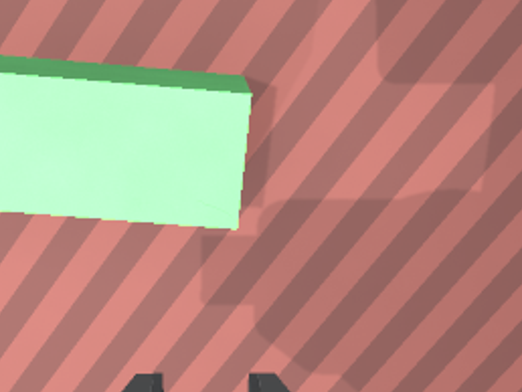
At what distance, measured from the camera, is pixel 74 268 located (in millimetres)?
272

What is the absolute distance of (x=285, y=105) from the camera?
0.259 meters

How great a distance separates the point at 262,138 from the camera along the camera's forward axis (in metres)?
0.262

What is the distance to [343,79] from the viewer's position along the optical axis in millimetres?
258

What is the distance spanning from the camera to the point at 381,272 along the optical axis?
28.4 cm

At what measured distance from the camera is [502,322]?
296mm
